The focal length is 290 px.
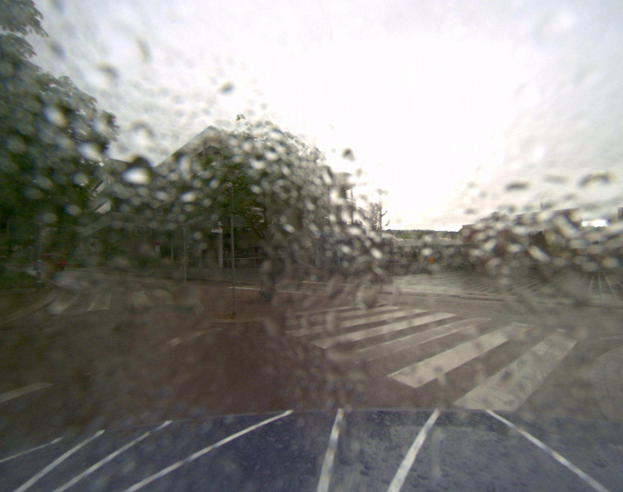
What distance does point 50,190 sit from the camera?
1635 cm

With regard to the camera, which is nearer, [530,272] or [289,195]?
[289,195]

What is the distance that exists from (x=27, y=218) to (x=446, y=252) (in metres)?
55.5

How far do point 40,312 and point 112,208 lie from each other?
3743cm

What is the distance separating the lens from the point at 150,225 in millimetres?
44740

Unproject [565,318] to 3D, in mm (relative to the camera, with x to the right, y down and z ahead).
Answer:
(8864, 2510, 8954)

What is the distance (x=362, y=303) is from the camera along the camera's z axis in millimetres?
12590

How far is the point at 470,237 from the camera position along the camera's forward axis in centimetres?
5919

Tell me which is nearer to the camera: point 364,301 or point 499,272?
point 364,301

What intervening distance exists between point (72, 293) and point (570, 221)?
3262 inches

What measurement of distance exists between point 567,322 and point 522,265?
203 feet

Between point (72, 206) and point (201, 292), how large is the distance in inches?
340

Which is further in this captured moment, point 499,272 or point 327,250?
point 499,272

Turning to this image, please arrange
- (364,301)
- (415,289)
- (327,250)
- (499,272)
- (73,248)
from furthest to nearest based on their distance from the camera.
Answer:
(73,248)
(499,272)
(327,250)
(415,289)
(364,301)

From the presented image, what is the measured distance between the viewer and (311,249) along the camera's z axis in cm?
3152

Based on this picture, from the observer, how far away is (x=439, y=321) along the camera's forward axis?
8.35 metres

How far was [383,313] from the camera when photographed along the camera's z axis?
9.77m

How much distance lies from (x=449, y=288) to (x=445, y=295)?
12.0 feet

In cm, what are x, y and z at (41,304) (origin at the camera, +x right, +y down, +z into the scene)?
(-961, 218, 1142)

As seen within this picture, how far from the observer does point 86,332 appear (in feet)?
23.4

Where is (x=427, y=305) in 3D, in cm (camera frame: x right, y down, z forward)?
(519, 264, 1211)

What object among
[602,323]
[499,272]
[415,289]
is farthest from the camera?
[499,272]

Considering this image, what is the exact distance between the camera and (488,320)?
338 inches
